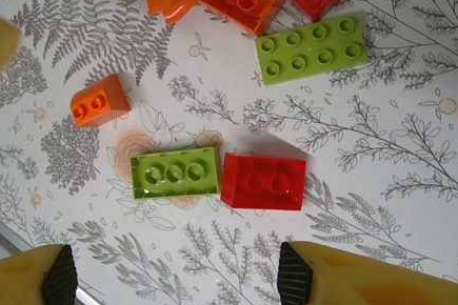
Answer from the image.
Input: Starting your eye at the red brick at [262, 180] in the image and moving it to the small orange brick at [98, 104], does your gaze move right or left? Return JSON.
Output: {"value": "left"}
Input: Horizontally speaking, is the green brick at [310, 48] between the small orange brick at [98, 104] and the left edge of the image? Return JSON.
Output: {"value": "no"}
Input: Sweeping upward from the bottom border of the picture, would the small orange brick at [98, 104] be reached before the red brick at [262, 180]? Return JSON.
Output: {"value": "no"}
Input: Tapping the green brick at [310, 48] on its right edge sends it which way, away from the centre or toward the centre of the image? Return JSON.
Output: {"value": "toward the centre"}
